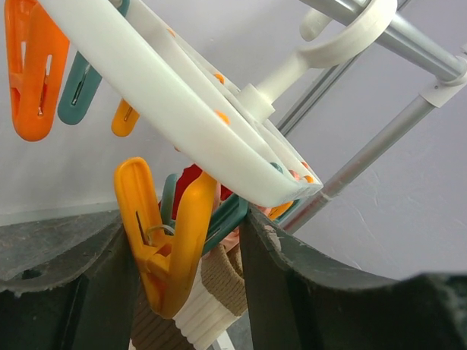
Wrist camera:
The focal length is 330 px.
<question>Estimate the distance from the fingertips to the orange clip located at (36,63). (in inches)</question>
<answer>It measures 3.4 in.</answer>
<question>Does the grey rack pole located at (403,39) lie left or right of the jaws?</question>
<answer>Right for the grey rack pole located at (403,39).</answer>
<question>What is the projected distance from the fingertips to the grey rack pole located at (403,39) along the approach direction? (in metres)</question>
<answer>The grey rack pole located at (403,39): 0.113 m.</answer>
